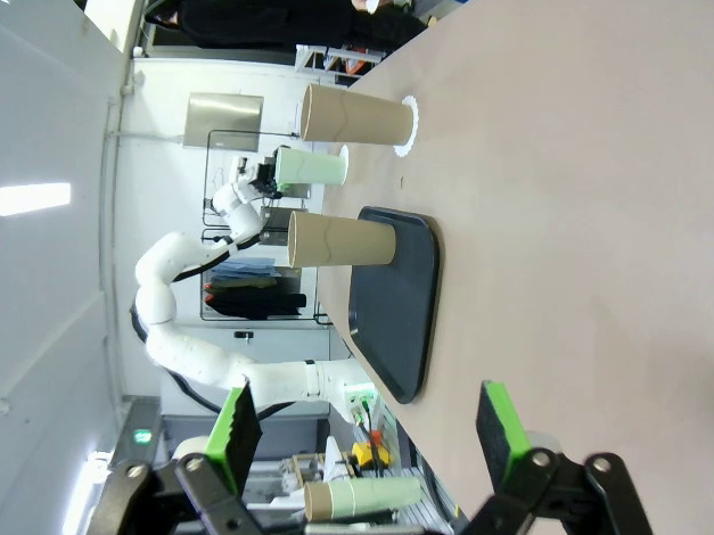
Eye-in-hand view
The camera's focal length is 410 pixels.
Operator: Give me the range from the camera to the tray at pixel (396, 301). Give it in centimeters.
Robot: Its depth is about 61.5 cm.
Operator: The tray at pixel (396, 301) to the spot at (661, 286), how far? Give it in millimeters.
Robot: Approximately 429 mm.
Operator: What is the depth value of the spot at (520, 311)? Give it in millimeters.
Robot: Roughly 346 mm.
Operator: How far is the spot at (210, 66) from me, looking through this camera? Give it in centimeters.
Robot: Somewhere near 374.3 cm.
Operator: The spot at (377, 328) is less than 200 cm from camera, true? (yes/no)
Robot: yes
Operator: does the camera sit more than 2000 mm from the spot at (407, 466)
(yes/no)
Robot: no
